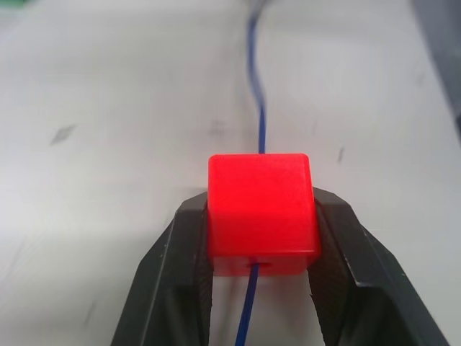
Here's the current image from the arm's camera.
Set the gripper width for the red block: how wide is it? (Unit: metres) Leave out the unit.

0.03

